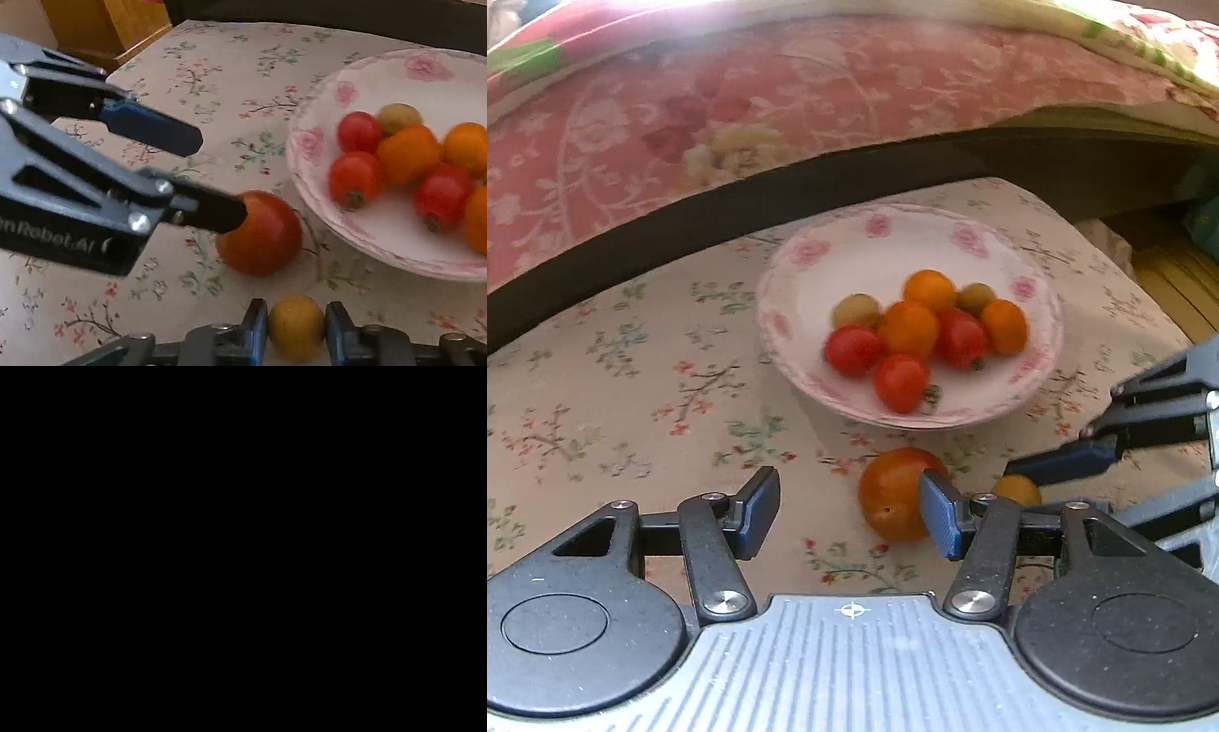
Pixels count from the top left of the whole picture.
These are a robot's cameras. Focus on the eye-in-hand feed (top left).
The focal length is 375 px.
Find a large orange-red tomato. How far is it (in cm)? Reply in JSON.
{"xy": [266, 241], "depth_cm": 17.5}
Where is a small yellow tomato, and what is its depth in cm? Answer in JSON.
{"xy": [296, 324], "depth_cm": 13.7}
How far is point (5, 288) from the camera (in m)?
0.220
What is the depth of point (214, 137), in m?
0.271
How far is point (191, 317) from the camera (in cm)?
19.0
